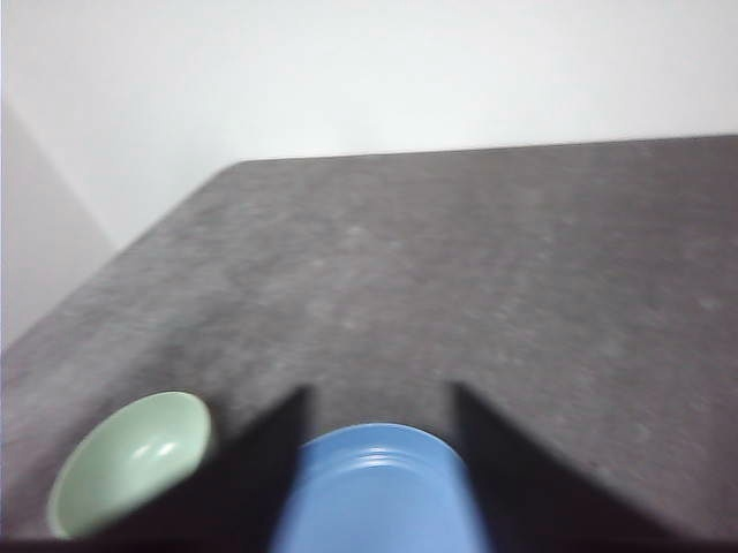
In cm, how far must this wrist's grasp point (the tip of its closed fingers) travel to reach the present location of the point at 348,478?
30.6

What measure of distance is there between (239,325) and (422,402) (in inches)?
10.43

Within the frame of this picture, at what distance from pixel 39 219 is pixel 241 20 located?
746 mm

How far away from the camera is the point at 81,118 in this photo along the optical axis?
45.76 inches

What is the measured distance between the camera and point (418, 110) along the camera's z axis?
0.77 m

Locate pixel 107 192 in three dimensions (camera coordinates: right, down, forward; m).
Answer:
(-0.687, -0.209, 1.328)

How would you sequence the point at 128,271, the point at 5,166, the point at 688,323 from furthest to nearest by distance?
the point at 5,166, the point at 128,271, the point at 688,323

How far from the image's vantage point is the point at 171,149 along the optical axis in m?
1.08

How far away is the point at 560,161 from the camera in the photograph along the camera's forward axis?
662 mm

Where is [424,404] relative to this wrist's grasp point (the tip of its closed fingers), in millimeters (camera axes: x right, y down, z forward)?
(39, 81, 319)

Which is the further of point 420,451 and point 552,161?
point 552,161

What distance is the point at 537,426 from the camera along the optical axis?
1.293 feet

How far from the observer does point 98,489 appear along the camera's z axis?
475 millimetres

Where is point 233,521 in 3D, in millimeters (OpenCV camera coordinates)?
(-21, 36, 76)

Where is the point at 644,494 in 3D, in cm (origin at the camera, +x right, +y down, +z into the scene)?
(17.0, 14.1, 33.5)

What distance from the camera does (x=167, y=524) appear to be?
69mm

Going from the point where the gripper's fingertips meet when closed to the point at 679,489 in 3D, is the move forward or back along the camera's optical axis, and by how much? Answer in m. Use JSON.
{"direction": "forward", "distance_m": 0.207}

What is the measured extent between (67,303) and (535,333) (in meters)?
0.68

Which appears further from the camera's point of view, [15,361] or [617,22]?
[15,361]

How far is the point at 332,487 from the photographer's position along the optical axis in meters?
0.40

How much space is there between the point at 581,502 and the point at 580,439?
0.34 m

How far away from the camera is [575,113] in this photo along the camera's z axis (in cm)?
66.3

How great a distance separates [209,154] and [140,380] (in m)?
0.58

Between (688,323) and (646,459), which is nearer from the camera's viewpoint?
(646,459)

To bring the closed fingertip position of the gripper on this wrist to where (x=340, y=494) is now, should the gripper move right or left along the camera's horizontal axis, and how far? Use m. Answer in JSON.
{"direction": "left", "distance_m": 0.029}

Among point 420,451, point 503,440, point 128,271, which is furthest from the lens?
point 128,271

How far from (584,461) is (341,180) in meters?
0.57
